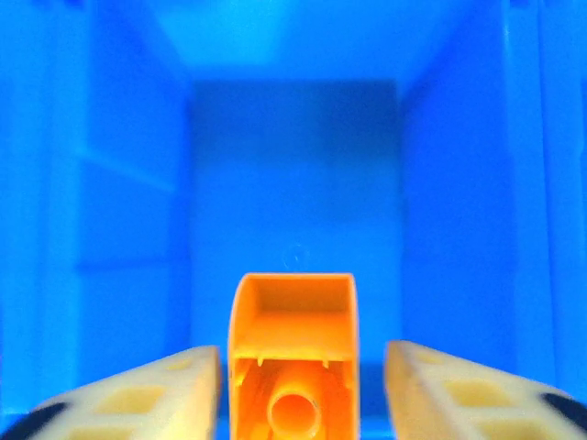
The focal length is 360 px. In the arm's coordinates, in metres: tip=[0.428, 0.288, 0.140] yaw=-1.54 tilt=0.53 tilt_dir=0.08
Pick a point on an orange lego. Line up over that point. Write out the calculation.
Orange lego: pixel (292, 321)
Spot straight below the gripper: (302, 360)
Offset right in the image ≈ -0.003 m
Offset up in the image ≈ 0.008 m
Image right, in the arm's axes = (cos(yaw), sin(yaw)) = (cos(-1.54), sin(-1.54)) = (0.031, -1.000)
Image up, in the arm's axes = (-sin(yaw), cos(yaw)) = (1.000, 0.031)
Move = offset right · image right + offset up · image up = -0.003 · (0.031, -1.000) + 0.008 · (1.000, 0.031) = (0.008, 0.003) m
New position = tip + move = (0.428, 0.288) + (0.008, 0.003) = (0.436, 0.291) m
Length of the move = √(0.008² + 0.003²) = 0.009 m
Lined up before moving (within 0.02 m)? 0.009 < 0.02, so yes
